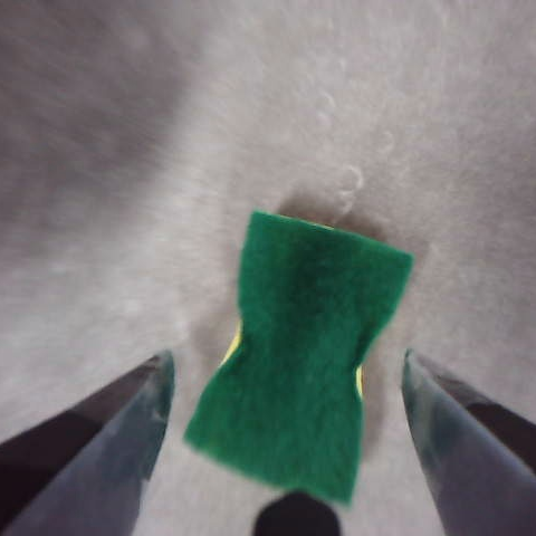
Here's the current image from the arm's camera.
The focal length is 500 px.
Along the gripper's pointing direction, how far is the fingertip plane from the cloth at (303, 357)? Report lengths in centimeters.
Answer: 5.8cm.
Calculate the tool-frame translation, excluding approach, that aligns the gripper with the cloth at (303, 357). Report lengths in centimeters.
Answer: Right 0.6cm and down 3.4cm.
